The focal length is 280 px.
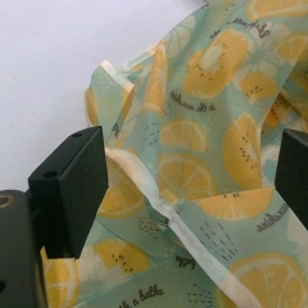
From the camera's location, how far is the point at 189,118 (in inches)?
6.58

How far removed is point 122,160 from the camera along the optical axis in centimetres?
10.5

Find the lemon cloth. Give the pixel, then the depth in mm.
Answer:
[235,116], 154 mm

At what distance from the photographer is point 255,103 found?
0.161 metres

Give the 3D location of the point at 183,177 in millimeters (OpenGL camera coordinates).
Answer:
(18, -15, -170)

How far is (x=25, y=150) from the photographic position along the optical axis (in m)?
0.211

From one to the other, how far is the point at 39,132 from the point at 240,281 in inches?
7.08

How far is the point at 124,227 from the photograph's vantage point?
6.33 inches

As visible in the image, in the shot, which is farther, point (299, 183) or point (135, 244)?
point (135, 244)

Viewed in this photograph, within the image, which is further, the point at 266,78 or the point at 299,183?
the point at 266,78

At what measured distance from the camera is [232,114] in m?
0.154

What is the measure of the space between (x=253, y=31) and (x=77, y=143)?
11.9 centimetres

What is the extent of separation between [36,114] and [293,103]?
21.1cm

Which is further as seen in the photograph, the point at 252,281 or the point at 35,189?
the point at 252,281

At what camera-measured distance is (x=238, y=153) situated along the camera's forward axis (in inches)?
6.15

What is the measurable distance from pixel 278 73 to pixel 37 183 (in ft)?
0.477

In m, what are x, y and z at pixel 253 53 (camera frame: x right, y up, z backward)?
(0.056, 0.056, -0.152)

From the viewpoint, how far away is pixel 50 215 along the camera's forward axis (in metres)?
0.076
